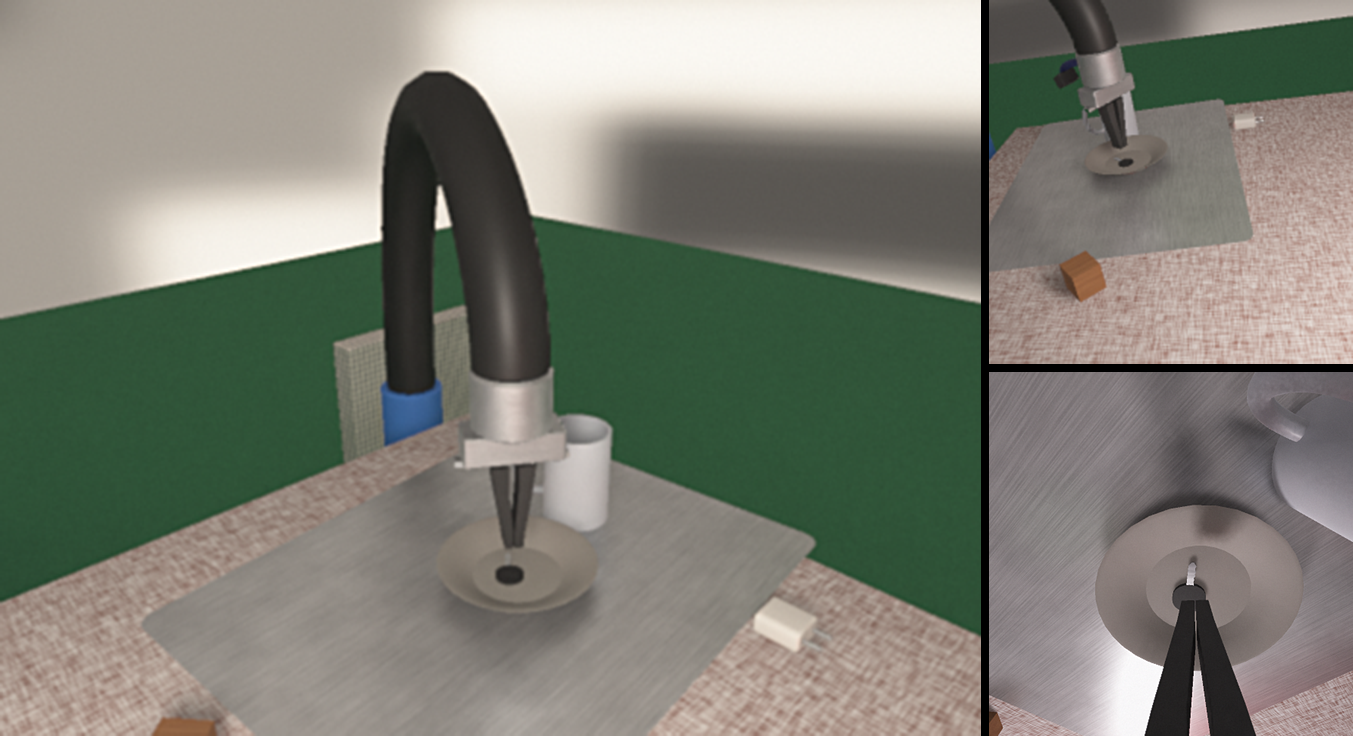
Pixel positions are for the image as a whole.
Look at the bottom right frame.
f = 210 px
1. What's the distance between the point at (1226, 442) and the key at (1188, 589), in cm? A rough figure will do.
Looks like 11 cm.
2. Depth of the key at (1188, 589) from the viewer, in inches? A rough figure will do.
About 7 in.
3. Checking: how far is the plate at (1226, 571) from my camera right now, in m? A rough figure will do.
Estimated at 0.16 m.
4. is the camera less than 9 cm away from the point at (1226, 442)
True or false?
False
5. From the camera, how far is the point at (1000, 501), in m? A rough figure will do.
Depth: 0.15 m.
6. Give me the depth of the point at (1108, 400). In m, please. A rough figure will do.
I'd say 0.12 m.
